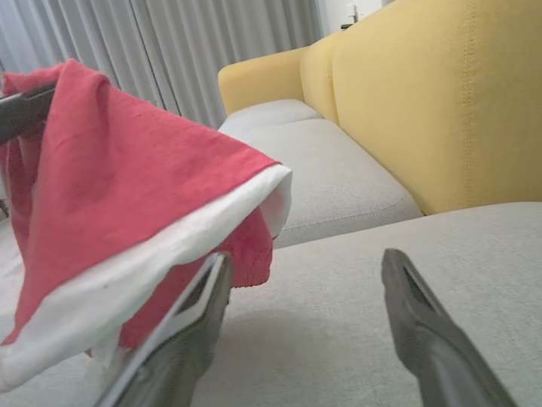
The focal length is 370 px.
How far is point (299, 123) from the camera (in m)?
1.467
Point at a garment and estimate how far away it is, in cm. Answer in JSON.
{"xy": [139, 190], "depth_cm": 19.6}
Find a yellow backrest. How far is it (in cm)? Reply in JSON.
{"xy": [487, 72], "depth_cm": 52.2}
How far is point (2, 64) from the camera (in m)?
3.093
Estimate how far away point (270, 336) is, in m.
0.303
